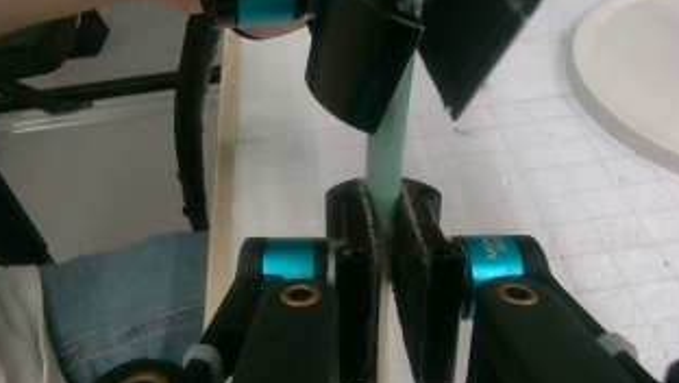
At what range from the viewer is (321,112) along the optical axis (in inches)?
12.89

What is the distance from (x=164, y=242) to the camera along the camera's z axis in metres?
0.36

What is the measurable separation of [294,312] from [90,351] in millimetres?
296

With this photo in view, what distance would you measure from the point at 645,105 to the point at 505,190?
104 mm

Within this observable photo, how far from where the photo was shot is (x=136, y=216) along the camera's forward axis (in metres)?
1.10

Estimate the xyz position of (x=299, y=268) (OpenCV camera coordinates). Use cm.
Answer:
(-0.7, 1.3, 8.2)

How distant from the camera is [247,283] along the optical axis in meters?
0.08

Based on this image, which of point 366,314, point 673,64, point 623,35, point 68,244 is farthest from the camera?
point 68,244

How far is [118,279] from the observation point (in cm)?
34.6

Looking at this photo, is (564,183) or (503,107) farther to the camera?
(503,107)

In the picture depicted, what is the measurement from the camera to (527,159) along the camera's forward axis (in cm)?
28.2

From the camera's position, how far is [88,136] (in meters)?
1.31

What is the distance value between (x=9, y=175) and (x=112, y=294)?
1.16 meters

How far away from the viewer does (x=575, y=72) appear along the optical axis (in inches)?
12.38

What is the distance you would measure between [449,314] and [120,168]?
4.190ft

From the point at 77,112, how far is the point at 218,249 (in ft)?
4.46

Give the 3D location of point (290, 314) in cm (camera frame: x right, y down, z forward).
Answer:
(-0.7, 1.7, 6.3)

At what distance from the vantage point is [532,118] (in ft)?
1.00

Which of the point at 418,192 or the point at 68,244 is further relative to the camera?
the point at 68,244

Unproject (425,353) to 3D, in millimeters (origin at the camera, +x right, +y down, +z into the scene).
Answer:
(15, 29, 83)

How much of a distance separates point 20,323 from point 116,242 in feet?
2.71

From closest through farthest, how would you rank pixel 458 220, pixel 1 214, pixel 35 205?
1. pixel 458 220
2. pixel 1 214
3. pixel 35 205

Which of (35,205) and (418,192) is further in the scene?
(35,205)
